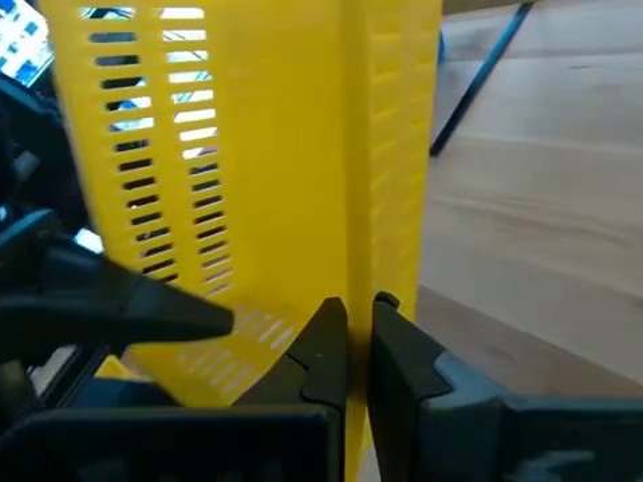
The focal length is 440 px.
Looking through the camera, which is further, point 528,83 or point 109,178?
point 528,83

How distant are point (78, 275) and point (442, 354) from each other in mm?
128

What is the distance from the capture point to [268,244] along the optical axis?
200mm

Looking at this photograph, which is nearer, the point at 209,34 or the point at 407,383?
the point at 407,383

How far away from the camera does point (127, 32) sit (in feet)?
0.535

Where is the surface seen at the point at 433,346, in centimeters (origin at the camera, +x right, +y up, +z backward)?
(2.0, -1.9, -7.8)

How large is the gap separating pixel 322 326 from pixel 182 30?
0.146 m

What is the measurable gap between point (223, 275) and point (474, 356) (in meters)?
0.165

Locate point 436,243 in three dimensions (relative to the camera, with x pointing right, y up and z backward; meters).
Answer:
(0.087, -0.002, -0.334)

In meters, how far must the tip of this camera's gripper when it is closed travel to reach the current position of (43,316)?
0.098

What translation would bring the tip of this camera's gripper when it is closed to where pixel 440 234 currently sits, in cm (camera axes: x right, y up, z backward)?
(8.4, 2.4, -22.7)

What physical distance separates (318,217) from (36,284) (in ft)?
0.346

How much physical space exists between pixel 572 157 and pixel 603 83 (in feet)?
0.227

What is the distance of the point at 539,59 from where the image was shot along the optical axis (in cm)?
37.5

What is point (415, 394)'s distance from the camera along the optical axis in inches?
2.48

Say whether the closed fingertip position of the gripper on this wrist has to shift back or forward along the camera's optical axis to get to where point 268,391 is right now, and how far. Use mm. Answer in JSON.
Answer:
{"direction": "back", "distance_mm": 48}

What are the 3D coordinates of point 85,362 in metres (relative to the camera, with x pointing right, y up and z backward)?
(-0.287, -0.147, -0.514)

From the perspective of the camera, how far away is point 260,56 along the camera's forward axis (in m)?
0.175

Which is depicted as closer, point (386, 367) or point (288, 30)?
point (386, 367)

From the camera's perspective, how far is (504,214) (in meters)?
0.313

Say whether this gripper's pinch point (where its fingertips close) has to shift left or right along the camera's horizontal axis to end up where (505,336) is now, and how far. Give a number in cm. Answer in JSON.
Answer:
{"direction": "right", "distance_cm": 10.4}

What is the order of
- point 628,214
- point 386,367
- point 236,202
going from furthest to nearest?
point 628,214, point 236,202, point 386,367

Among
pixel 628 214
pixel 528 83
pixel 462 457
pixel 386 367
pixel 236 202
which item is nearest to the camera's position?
pixel 462 457

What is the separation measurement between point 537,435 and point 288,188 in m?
0.158

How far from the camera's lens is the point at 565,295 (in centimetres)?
25.8

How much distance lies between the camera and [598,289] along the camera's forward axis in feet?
0.821

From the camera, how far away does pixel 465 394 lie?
62 mm
